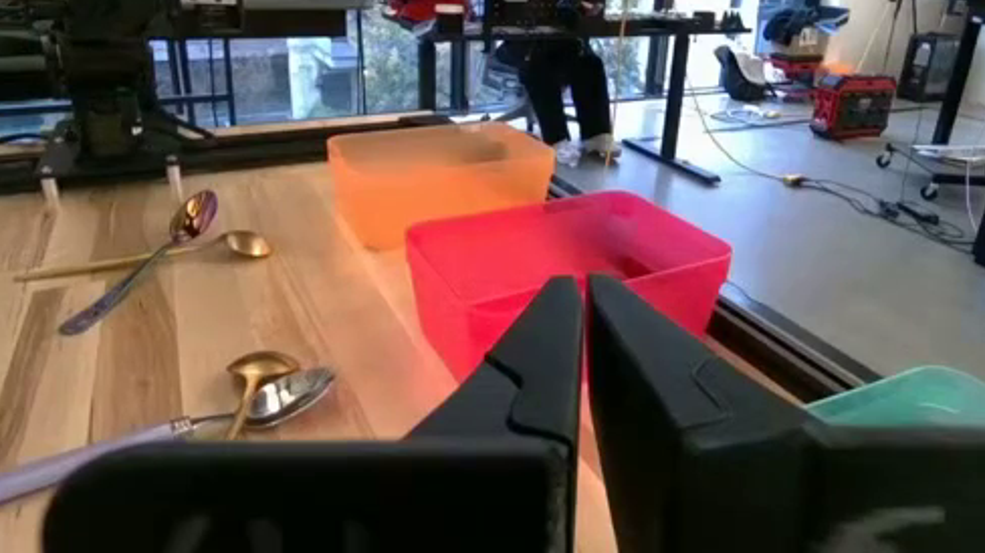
**To centre the lilac-blue spoon handle @ x=35, y=475, which direction would be counterproductive to pan, left or right?**
right

**Which direction, right or left, would the lilac-blue spoon handle @ x=35, y=475 travel in this view if relocated to the gripper's other side?**
right

